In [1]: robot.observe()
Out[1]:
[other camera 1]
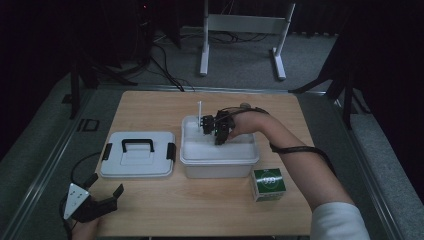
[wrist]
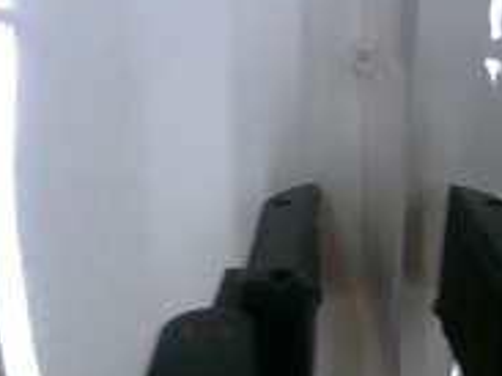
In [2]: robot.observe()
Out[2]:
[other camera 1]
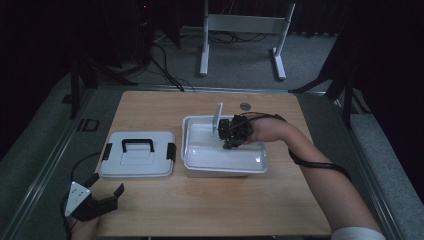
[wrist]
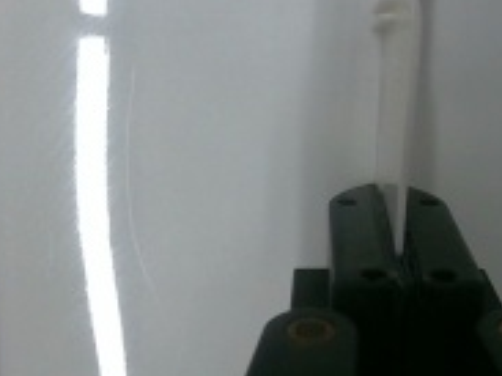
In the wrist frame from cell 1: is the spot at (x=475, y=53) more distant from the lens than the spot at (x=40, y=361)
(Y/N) N
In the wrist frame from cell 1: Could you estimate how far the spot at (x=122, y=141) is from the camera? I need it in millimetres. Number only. 139
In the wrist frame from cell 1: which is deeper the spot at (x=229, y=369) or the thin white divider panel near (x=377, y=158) thin white divider panel near (x=377, y=158)
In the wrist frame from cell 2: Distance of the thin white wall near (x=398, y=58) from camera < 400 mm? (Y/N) Y
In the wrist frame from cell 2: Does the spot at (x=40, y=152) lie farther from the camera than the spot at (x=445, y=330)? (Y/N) Y
